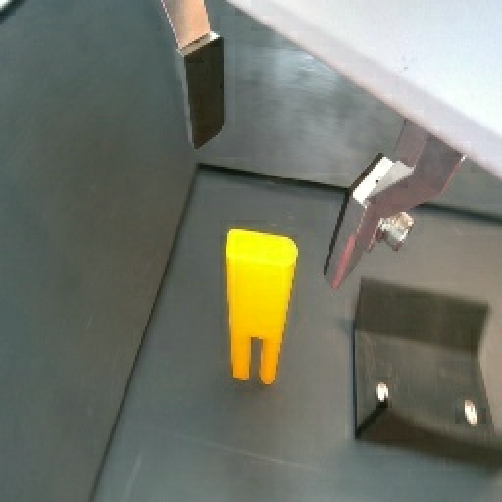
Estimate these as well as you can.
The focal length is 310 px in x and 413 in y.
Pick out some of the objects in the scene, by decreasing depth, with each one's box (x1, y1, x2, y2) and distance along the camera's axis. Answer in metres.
black metal bracket: [353, 280, 502, 465]; 0.286 m
yellow plastic block: [226, 229, 298, 384]; 0.173 m

